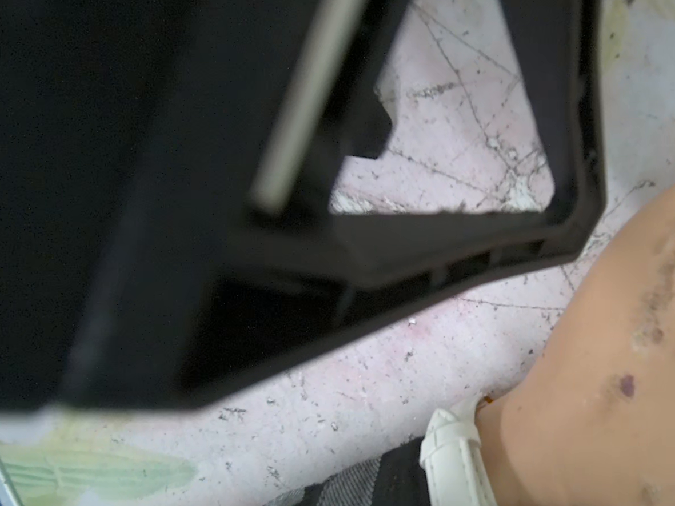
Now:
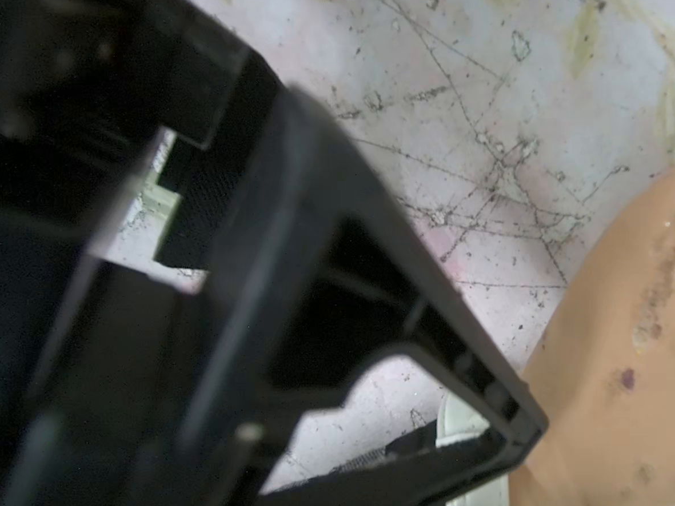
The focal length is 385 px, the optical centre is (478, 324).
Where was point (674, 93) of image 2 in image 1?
out of view
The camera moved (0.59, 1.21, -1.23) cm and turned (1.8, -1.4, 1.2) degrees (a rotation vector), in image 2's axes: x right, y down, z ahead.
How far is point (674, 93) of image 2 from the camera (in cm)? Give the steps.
In image 1: out of view, so can't triangulate
Depth ≈ 13.5 cm
